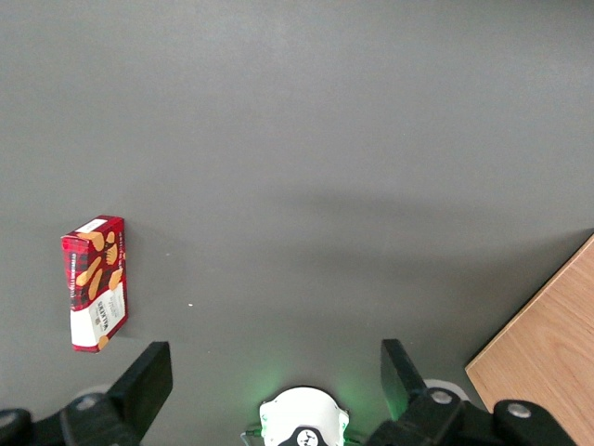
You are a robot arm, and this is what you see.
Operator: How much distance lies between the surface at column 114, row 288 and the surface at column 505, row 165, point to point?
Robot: 692 mm
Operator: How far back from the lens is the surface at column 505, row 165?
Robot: 573 mm
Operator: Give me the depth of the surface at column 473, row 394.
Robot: 738 mm
